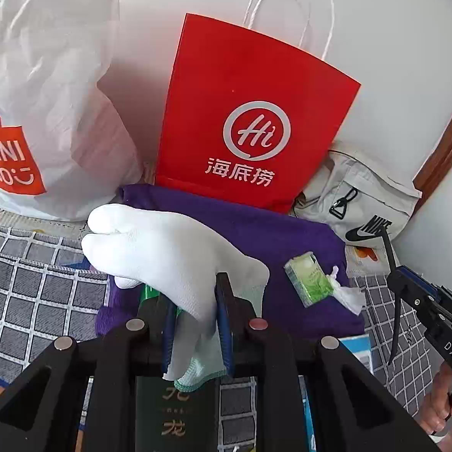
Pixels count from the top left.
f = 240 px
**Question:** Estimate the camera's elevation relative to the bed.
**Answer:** 26.5 cm

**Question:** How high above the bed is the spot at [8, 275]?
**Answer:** 0.0 cm

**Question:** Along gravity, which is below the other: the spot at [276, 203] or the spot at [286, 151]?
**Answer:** The spot at [276, 203]

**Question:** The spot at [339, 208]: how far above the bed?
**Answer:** 7.1 cm

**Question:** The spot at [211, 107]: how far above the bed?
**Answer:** 16.5 cm

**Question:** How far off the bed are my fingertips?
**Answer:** 14.6 cm

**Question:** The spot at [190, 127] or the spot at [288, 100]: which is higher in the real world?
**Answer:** The spot at [288, 100]

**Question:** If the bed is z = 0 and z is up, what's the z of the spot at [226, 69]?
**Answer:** 21.4 cm

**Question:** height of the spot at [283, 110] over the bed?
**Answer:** 19.0 cm

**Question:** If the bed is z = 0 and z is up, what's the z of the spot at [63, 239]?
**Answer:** 0.0 cm

